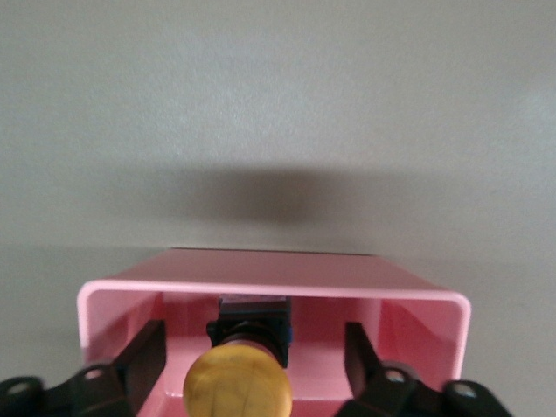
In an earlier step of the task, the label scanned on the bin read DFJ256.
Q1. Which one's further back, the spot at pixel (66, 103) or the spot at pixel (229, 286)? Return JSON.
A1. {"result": "spot at pixel (66, 103)"}

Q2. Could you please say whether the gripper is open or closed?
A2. It is open.

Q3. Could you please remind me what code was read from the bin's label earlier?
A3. The code read from the bin's label was DFJ256.

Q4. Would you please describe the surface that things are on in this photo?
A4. It is a plain, smooth, light grey surface.

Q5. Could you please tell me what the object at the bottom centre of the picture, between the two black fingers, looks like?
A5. It is a round, yellow, knob-like object with a black part behind it.

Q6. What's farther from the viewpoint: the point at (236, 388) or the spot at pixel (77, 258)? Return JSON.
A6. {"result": "spot at pixel (77, 258)"}

